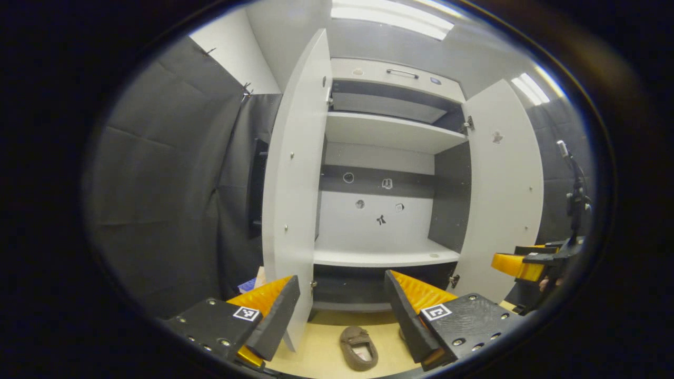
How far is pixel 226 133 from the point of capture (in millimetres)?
857

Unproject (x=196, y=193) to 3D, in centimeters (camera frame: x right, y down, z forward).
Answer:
(-76.7, 1.3, 68.1)

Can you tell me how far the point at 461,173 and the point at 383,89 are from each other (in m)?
0.408

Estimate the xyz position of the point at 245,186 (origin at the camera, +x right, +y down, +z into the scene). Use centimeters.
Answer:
(-51.7, -3.0, 84.6)

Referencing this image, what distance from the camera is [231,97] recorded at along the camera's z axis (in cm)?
82.5

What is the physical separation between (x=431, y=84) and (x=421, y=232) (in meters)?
0.654

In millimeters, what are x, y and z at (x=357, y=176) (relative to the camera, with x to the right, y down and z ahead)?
(79, -66, 633)

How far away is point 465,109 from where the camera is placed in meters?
0.369

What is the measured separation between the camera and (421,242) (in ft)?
1.862

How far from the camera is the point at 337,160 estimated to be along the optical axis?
0.639 m

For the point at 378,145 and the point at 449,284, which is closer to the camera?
the point at 449,284

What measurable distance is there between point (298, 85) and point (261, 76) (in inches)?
81.21

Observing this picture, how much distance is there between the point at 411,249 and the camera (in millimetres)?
501

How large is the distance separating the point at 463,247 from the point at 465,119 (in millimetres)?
471

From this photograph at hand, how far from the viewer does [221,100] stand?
75.3cm

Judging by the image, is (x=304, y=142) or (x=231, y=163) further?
(x=231, y=163)

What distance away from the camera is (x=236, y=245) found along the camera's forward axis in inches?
31.62

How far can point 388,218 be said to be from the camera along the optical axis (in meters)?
0.627

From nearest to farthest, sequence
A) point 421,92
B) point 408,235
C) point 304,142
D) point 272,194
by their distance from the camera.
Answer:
point 272,194 → point 304,142 → point 421,92 → point 408,235

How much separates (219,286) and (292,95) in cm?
120.6

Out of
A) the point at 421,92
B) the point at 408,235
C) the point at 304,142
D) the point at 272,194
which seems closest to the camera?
the point at 272,194

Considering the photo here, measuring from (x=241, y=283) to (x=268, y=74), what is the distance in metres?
2.536

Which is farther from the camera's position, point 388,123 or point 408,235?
point 408,235
